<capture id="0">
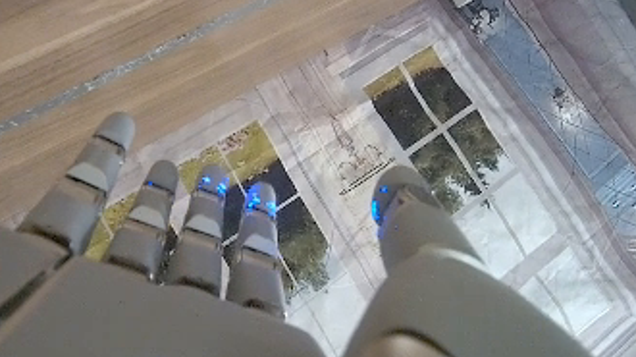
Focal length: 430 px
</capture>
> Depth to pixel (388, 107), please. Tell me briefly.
74.8 cm.
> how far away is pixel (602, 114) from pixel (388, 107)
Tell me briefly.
Estimated: 43.4 cm.
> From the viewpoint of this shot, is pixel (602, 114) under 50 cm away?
No
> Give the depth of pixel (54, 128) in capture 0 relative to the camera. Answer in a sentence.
The depth is 35.8 cm.
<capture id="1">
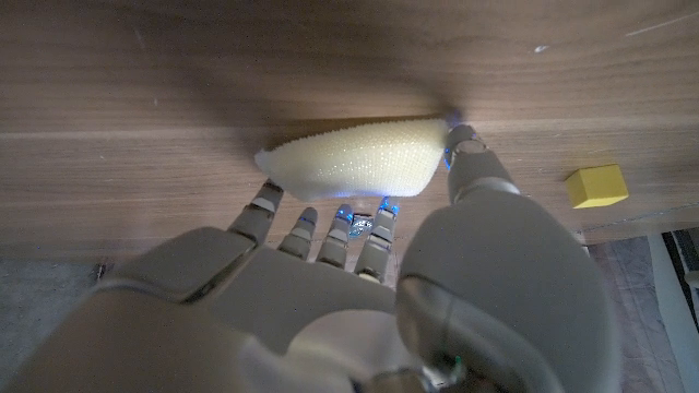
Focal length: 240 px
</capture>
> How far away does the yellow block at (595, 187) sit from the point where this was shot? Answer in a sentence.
It's 19.5 cm away.
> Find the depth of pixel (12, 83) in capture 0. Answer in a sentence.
It's 26.1 cm away.
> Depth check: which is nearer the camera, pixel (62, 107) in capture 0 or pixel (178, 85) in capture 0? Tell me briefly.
Should be pixel (62, 107) in capture 0.
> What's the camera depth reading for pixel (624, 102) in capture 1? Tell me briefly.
Roughly 12.5 cm.
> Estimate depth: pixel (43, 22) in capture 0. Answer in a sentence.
It's about 23.1 cm away.
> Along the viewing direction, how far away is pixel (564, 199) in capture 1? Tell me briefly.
Estimated at 27.6 cm.
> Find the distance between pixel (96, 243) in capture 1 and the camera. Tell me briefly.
Somewhere near 43.4 cm.
